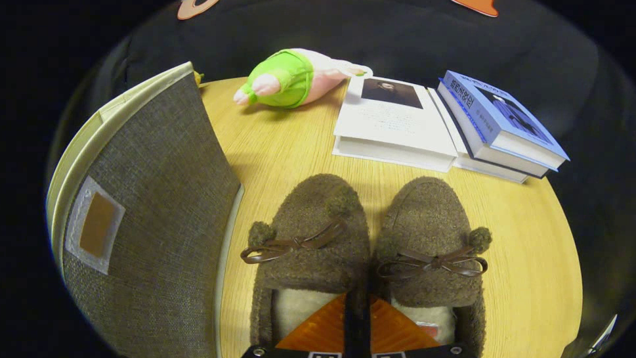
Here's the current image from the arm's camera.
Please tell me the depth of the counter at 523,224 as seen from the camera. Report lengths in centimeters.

19.1 cm

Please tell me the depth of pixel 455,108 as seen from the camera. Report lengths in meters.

0.301 m

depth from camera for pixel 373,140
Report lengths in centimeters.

24.4 cm

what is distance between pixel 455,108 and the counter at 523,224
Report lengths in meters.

0.248 m

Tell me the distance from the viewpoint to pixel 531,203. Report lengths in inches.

8.6 in

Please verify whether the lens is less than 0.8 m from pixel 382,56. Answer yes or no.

Yes

